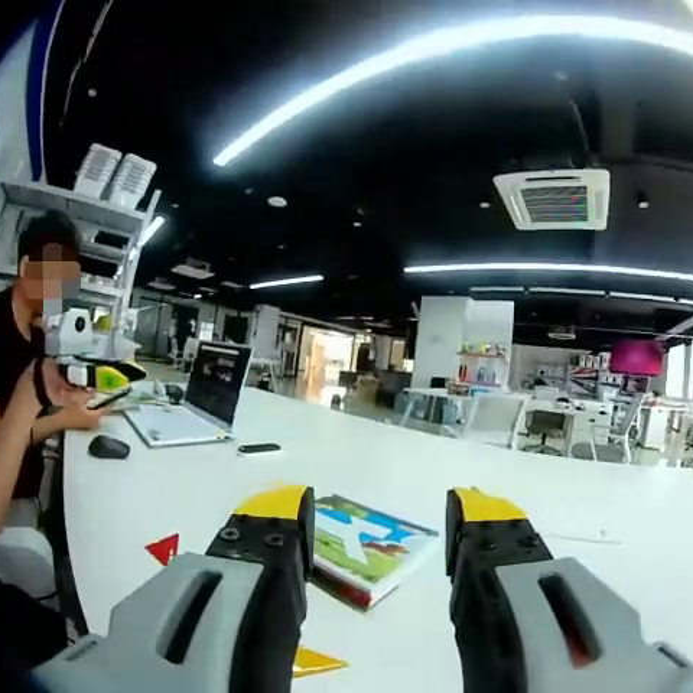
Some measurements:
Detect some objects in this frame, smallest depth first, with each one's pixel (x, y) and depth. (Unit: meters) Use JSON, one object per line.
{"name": "red triangle", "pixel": [163, 550], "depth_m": 0.238}
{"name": "colorful picture book", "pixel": [363, 553], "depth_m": 0.315}
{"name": "silver laptop", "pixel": [207, 410], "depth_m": 0.818}
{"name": "white office chair", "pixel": [618, 449], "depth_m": 1.871}
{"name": "white office chair", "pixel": [490, 419], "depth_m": 2.074}

